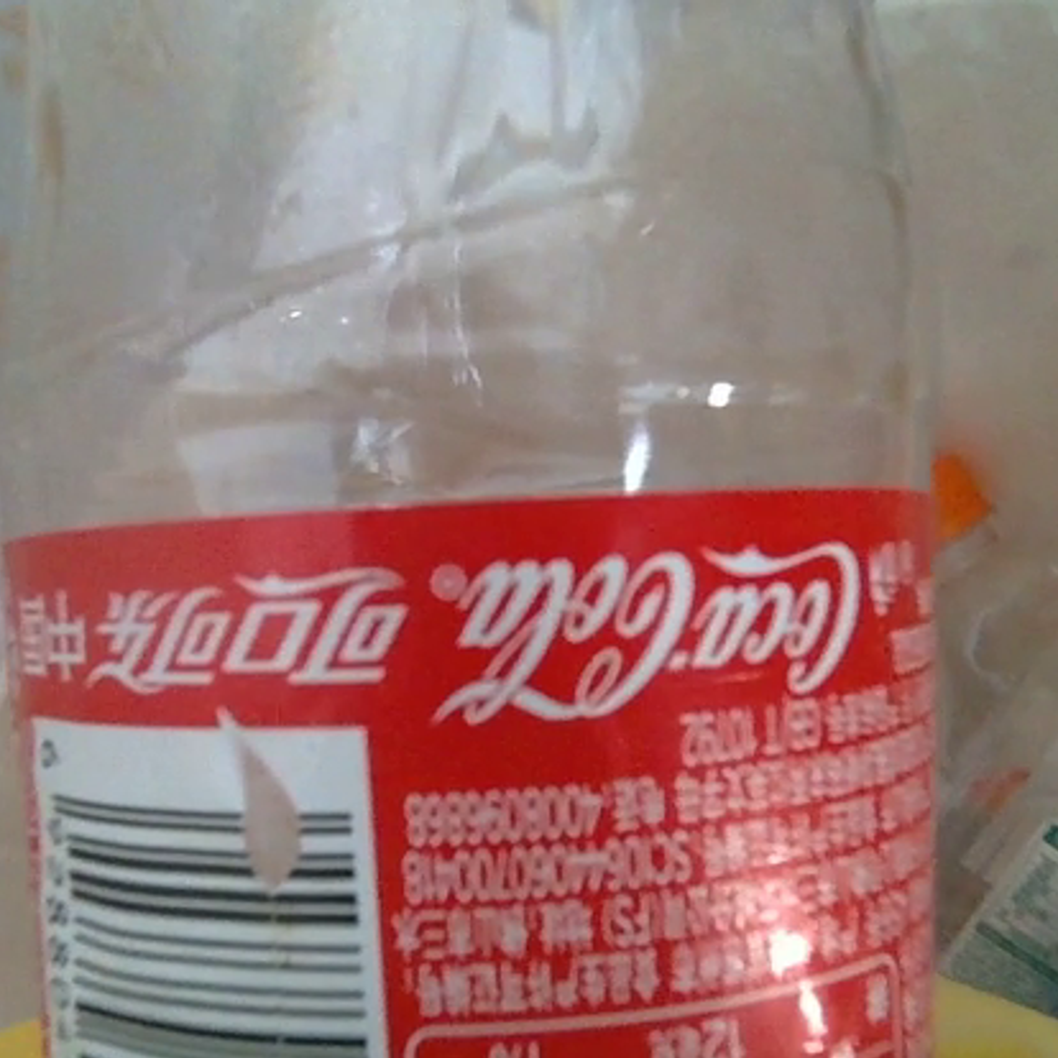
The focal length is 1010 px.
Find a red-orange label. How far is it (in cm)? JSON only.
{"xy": [486, 836], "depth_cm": 5.0}
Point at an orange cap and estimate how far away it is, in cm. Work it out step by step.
Position in the image: (957, 491)
Edges: (955, 453), (966, 532)
Size in pixels = sqrt((966 - 955)^2 + (532 - 453)^2) = 80 px
True size: about 1.9 cm
Distance = focal length * true size / size in pixels = 1010 * 1.9 / 80 = 24.0 cm
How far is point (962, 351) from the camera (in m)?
0.22
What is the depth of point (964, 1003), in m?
0.07
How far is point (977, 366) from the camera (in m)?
0.22
